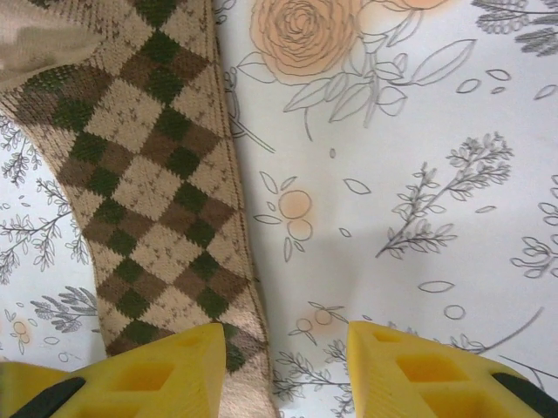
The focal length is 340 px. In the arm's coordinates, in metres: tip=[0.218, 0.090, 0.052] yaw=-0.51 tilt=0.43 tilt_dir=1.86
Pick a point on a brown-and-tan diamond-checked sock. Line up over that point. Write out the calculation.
Brown-and-tan diamond-checked sock: at (117, 99)
Going straight down, the gripper lands at: (317, 284)
Gap right in the picture ≈ -0.075 m
Gap up in the picture ≈ 0.072 m
Picture right, in the arm's axes = (cos(yaw), sin(yaw)) = (cos(-0.51), sin(-0.51)) = (0.873, -0.488)
Picture up, in the arm's axes = (-sin(yaw), cos(yaw)) = (0.488, 0.873)
Move = gap right × picture right + gap up × picture up = -0.075 × (0.873, -0.488) + 0.072 × (0.488, 0.873) = (-0.030, 0.099) m
Goal = tip + move = (0.218, 0.090) + (-0.030, 0.099) = (0.188, 0.189) m
Length of the move = √((-0.030)² + 0.099²) = 0.103 m
Lined up already (within 0.02 m)? 0.103 ≥ 0.02, so no
